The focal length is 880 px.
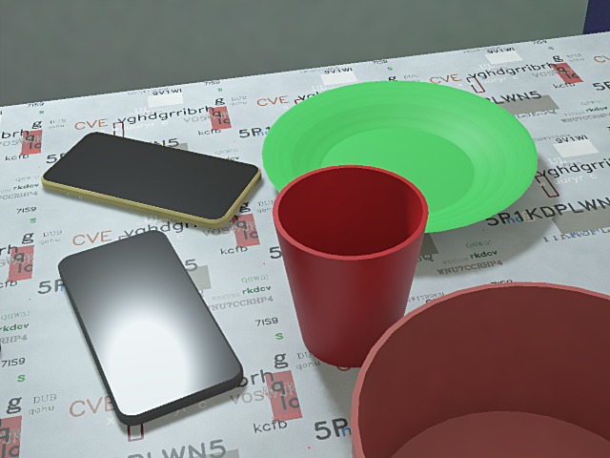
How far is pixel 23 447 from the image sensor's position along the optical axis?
0.484m

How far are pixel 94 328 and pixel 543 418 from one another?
0.270 metres

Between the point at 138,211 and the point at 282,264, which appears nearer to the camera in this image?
the point at 282,264

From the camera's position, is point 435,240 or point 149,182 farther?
point 149,182

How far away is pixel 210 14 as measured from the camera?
98.9 cm

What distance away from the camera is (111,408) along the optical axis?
50.3 cm

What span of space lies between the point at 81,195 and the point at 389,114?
0.254 meters

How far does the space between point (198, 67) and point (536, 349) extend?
0.667 meters

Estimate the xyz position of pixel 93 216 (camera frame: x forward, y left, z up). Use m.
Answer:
(0.644, 0.154, 0.009)

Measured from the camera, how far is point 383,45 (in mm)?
1055

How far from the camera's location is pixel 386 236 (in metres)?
0.529

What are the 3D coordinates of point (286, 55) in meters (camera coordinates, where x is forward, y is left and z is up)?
(1.039, 0.022, 0.204)

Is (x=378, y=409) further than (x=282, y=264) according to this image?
No

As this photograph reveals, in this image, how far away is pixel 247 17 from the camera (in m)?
1.000

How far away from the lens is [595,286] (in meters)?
0.569

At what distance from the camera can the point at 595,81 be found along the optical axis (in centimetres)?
77.2

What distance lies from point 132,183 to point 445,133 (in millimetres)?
249
